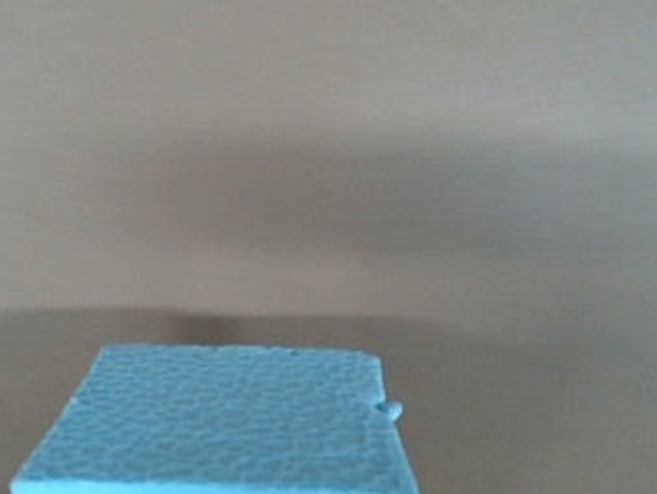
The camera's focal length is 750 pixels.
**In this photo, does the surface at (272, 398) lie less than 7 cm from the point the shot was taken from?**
no

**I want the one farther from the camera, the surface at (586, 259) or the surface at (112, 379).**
the surface at (586, 259)

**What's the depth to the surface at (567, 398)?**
23.8 cm

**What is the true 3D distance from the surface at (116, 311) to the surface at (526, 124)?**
12.9 cm

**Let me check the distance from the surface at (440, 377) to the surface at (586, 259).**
5.7 cm

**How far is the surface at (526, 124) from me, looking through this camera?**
22.2 cm

